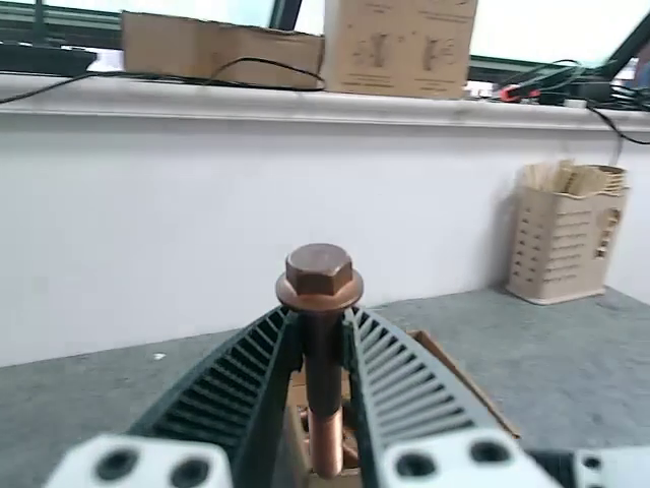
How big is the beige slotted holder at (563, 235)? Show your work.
Physical span ≈ 23.1 cm
Edges: (555, 302), (575, 165)
Span in pixels = √((575 - 555)² + (302 - 165)²) = 138 px
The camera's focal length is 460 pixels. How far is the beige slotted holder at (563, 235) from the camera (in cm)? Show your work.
Distance from the camera = focal length · physical span / span in pixels = 460 · 23.1 / 138 = 77.0 cm
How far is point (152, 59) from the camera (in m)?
0.457
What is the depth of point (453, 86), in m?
0.597
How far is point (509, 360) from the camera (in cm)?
54.9
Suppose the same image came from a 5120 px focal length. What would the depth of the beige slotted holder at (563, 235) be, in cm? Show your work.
Distance from the camera = focal length · physical span / span in pixels = 5120 · 23.1 / 138 = 857.0 cm
